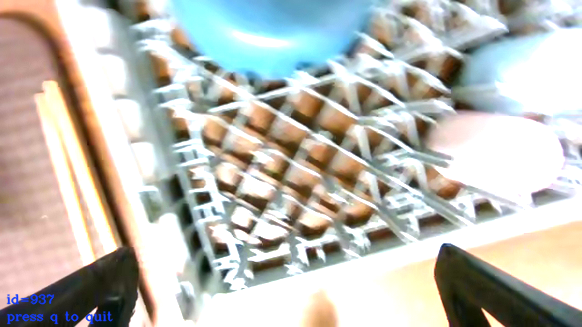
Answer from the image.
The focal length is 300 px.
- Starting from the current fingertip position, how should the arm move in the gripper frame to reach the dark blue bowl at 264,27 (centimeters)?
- To touch the dark blue bowl at 264,27, the robot must shift its gripper 2.0 centimeters left, 7.2 centimeters up and 18.0 centimeters forward.
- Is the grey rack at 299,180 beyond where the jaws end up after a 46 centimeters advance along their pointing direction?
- No.
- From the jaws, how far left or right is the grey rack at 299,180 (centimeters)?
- Laterally, the grey rack at 299,180 lies away from the gripper tips by 1.2 centimeters right.
